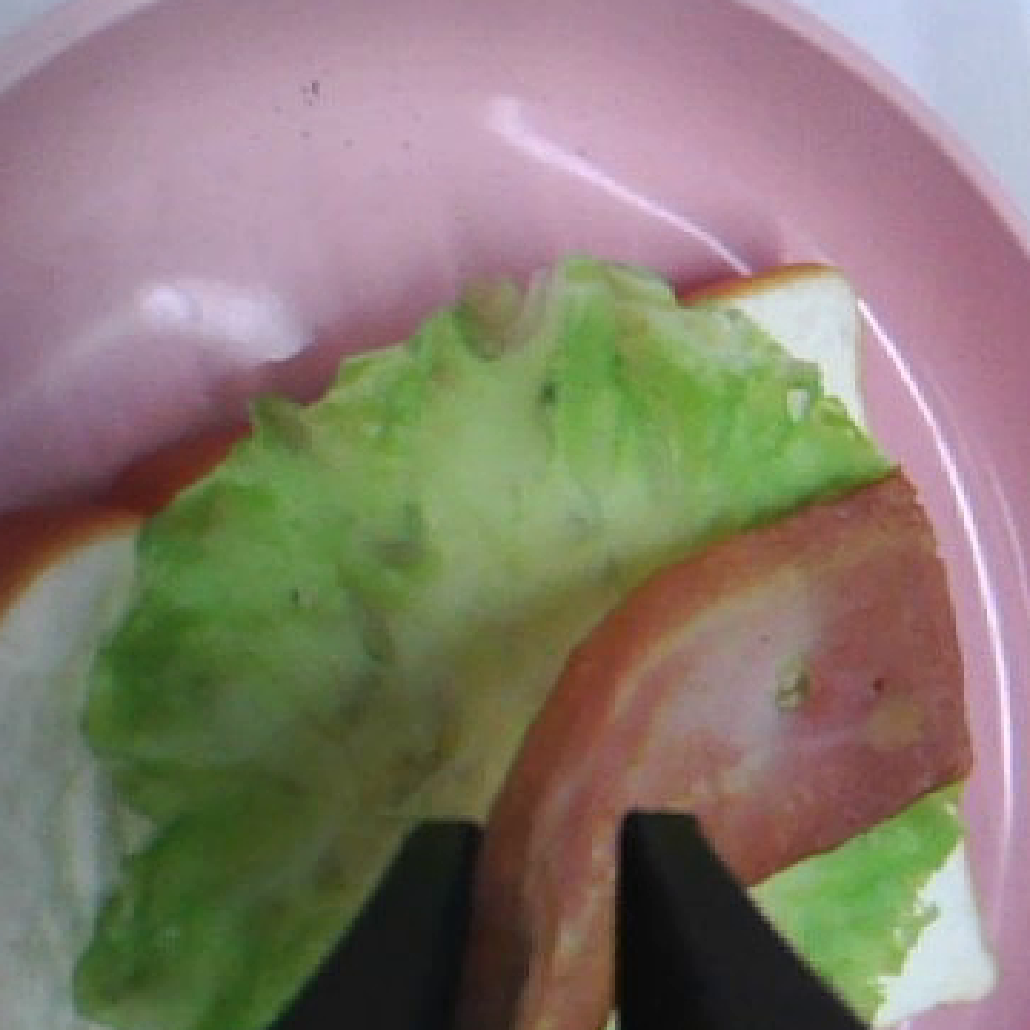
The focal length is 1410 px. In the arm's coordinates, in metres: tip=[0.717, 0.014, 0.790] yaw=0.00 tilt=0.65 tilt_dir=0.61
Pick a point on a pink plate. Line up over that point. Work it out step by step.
Pink plate: at (213, 181)
Going straight down, the gripper lands at: (291, 811)
Offset right in the picture ~ -0.011 m
Offset up in the picture ~ 0.072 m
Picture right, in the arm's axes = (cos(yaw), sin(yaw)) = (cos(0.00), sin(0.00)) = (1.000, 0.000)
Picture up, in the arm's axes = (-sin(yaw), cos(yaw)) = (0.000, 1.000)
Move = offset right * picture right + offset up * picture up = -0.011 * (1.000, 0.000) + 0.072 * (0.000, 1.000) = (-0.011, 0.072) m
Goal = tip + move = (0.717, 0.014) + (-0.011, 0.072) = (0.706, 0.086) m
Length of the move = sqrt((-0.011)**2 + 0.072**2) = 0.073 m
Lined up to begin with (within 0.02 m)? 0.073 >= 0.02, so no
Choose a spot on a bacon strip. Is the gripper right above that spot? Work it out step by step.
Bacon strip: at (771, 693)
Going straight down, the gripper lands at: (291, 811)
Offset right in the picture ~ 0.044 m
Offset up in the picture ~ 0.016 m
Picture right, in the arm's axes = (cos(yaw), sin(yaw)) = (cos(0.00), sin(0.00)) = (1.000, 0.000)
Picture up, in the arm's axes = (-sin(yaw), cos(yaw)) = (0.000, 1.000)
Move = offset right * picture right + offset up * picture up = 0.044 * (1.000, 0.000) + 0.016 * (0.000, 1.000) = (0.044, 0.016) m
Goal = tip + move = (0.717, 0.014) + (0.044, 0.016) = (0.761, 0.030) m
Length of the move = sqrt(0.044**2 + 0.016**2) = 0.047 m
Lined up (within 0.02 m)? 0.047 >= 0.02, so no
